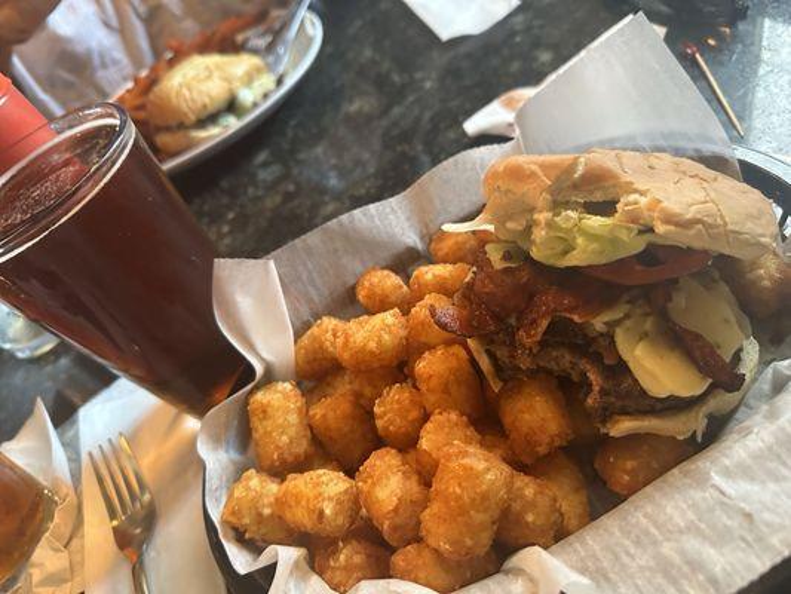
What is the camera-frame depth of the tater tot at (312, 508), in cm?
24.5
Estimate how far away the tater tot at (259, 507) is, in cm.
25.8
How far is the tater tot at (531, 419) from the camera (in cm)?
24.5
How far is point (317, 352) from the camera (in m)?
0.30
